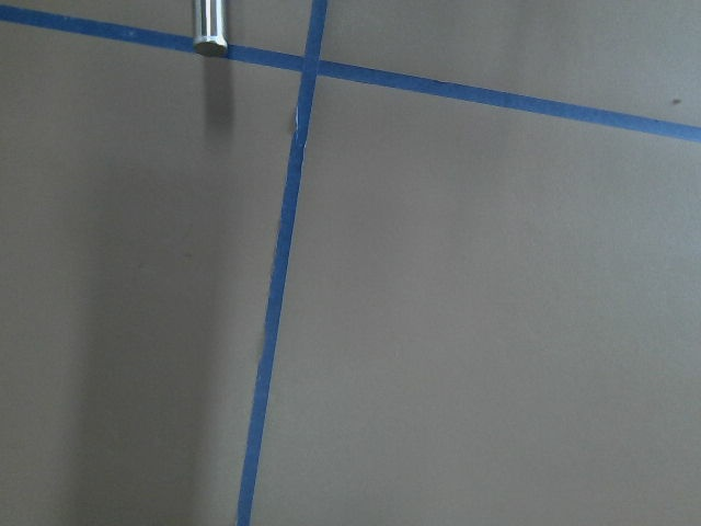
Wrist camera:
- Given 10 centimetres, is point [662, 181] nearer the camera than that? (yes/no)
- no
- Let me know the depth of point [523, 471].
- 36.7 centimetres
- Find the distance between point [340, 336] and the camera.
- 35.1 centimetres
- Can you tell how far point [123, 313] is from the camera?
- 34.0 centimetres
